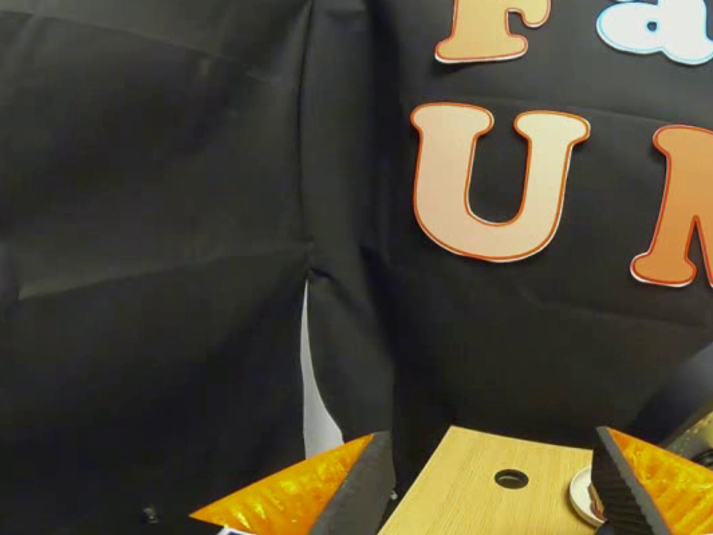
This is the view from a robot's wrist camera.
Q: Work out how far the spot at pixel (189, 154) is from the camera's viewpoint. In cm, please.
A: 66.6 cm
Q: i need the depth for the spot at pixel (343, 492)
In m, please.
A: 0.110 m
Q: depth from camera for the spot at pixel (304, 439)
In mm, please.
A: 1060 mm
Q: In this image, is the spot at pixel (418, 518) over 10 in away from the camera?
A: yes
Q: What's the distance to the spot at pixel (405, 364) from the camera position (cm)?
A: 101.3 cm
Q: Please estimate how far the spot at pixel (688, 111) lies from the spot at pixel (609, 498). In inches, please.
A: 29.7 in
